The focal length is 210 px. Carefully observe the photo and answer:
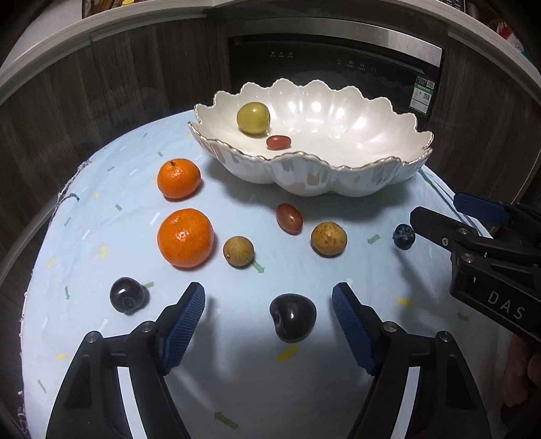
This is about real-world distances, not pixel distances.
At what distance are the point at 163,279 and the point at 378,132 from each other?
32.4 cm

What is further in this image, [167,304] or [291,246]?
[291,246]

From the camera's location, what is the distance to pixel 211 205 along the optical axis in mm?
196

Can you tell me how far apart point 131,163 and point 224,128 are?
15.5cm

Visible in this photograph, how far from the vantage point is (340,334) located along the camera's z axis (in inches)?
4.52

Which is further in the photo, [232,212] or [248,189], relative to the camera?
[248,189]

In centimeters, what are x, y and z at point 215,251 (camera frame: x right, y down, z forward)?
(-4.3, 2.6, 16.1)

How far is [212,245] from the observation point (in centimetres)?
15.3

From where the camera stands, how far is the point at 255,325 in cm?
12.1

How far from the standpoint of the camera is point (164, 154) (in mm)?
272

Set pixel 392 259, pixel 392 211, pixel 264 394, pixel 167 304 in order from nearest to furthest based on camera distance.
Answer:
pixel 264 394
pixel 167 304
pixel 392 259
pixel 392 211

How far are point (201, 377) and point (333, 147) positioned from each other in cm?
28.1

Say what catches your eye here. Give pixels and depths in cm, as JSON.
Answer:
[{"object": "dark cherry", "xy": [292, 317], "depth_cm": 10.6}, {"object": "scalloped white bowl", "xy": [339, 176], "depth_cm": 13.8}, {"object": "green plum", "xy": [253, 119], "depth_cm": 25.4}, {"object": "dark grape", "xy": [128, 299], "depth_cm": 11.4}, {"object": "red cherry tomato", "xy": [278, 142], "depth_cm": 24.4}, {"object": "blue cloth", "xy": [100, 237], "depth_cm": 16.7}]

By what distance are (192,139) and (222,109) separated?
0.233 feet

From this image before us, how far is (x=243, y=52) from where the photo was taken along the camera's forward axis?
1.573 ft

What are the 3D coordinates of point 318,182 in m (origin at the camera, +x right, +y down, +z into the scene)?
(0.034, -0.027, 0.144)

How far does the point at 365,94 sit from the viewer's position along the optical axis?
392mm

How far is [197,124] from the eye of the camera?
0.195 metres
